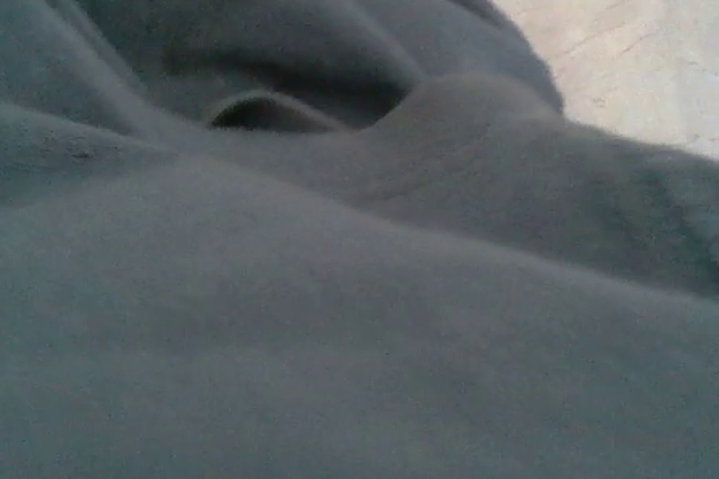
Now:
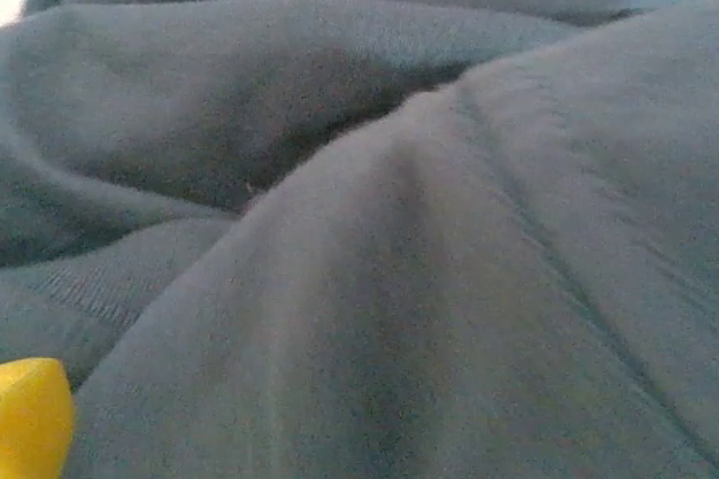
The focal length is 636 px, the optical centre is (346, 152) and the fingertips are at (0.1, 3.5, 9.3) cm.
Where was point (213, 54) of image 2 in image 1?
out of view
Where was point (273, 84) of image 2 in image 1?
[247, 5]
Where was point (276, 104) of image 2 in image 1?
[237, 20]
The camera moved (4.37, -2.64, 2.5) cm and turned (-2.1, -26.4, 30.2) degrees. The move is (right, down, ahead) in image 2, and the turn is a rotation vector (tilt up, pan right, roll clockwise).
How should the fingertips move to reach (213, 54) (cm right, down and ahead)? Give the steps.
Match in image 1: out of view, so can't triangulate
Depth by eye ≈ 13.3 cm
Right of the camera = (x - centre x) × depth / focal length = (213 - 346) × 13.3 / 636 = -2.8 cm
Down from the camera = (y - centre y) × depth / focal length = (54 - 152) × 13.3 / 636 = -2.0 cm
Offset = (right, down, depth) - fingertips = (-2.8, -2.0, 13.3) - (0.1, 3.5, 9.3) = (-2.9, -5.5, 4.0) cm
Would the fingertips close on that exact spot? no
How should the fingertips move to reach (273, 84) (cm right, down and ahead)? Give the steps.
Match in image 1: (247, 5)
Lens distortion: small
With the camera's turn undone = (247, 5) rotated by (2.1, 26.4, -30.2) degrees = (463, -27)
Disparity in x = 463 - 273 = 190 px
Pixels from centre = 463 - 346 = 117 px
Depth = (focal length × move right - pixels from centre × move ahead) / disparity = (636 × 4.37 - 117 × 2.5) / 190 = (2779.32 - 292.5) / 190 = 2486.82 / 190 = 13.1 cm
Right of the camera = (x - centre x) × depth / focal length = (273 - 346) × 13.1 / 636 = -1.5 cm
Down from the camera = (y - centre y) × depth / focal length = (84 - 152) × 13.1 / 636 = -1.4 cm
Offset = (right, down, depth) - fingertips = (-1.5, -1.4, 13.1) - (0.1, 3.5, 9.3) = (-1.6, -4.9, 3.8) cm
Would the fingertips close on that exact spot? no
